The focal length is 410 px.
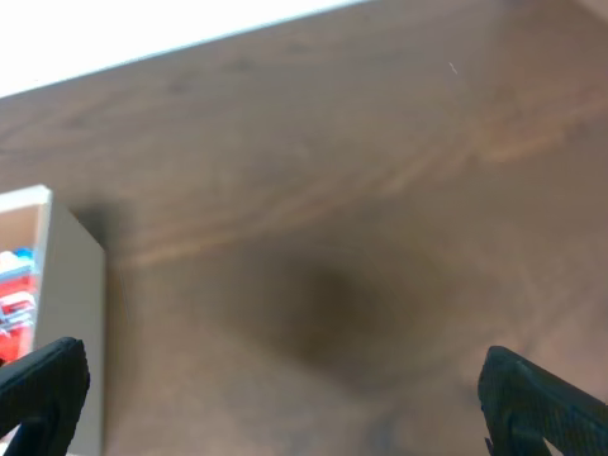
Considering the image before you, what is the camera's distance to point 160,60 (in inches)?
21.95

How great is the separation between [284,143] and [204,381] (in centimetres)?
26.1

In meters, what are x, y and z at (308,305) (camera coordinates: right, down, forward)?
(0.003, 0.066, 0.349)

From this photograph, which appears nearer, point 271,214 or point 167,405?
point 167,405

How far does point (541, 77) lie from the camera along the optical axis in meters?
0.49

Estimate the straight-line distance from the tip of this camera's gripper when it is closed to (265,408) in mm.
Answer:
235

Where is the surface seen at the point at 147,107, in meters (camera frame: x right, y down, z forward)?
(-0.197, -0.152, 0.504)

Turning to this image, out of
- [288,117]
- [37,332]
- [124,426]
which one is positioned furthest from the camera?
[288,117]

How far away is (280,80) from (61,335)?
38.5cm

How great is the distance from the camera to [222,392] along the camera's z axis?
313mm

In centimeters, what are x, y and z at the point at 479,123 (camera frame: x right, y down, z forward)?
(19.0, -11.4, 45.9)

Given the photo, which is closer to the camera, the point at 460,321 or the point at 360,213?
the point at 460,321

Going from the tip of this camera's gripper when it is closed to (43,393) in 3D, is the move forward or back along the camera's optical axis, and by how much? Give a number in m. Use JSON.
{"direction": "back", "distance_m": 0.018}

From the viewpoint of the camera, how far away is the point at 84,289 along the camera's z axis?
0.32m

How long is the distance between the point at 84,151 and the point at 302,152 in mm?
257

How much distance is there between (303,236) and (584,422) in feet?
1.07

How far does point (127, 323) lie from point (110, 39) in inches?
15.43

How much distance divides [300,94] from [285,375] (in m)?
0.33

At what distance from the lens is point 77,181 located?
0.44 metres

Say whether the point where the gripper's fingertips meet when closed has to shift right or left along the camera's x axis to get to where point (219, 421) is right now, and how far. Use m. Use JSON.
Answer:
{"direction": "left", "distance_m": 0.056}

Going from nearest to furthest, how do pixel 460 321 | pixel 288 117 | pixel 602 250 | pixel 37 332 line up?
1. pixel 37 332
2. pixel 460 321
3. pixel 602 250
4. pixel 288 117

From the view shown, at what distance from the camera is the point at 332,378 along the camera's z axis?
0.32m

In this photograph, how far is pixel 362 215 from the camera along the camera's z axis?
39.8 centimetres

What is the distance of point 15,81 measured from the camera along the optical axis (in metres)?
0.52

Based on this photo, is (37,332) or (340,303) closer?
(37,332)

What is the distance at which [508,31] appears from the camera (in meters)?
0.55

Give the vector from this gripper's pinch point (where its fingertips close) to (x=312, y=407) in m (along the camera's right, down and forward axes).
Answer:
(0.012, 0.098, 0.210)
